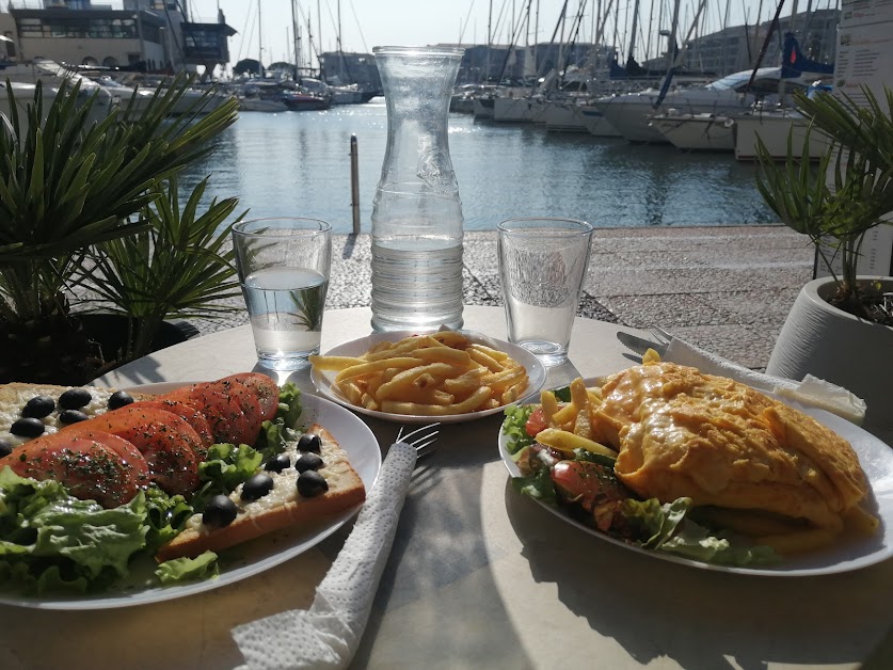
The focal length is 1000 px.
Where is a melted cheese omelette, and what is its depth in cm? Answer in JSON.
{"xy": [726, 446], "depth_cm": 60.5}
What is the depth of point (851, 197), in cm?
97.0
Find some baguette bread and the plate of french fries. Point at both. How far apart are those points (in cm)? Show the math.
Baguette bread: at (275, 505), depth: about 60.5 cm
Plate of french fries: at (427, 376), depth: about 74.0 cm
Difference in the image plane: about 11.5 cm
Depth difference = 74.0 - 60.5 = 13.5 cm
Distance = sqrt(difference in the image plane^2 + depth difference^2) = sqrt(11.5^2 + 13.5^2) = 17.7 cm
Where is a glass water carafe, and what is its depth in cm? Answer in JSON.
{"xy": [417, 194], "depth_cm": 91.6}
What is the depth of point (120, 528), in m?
0.562
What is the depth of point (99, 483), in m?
0.584
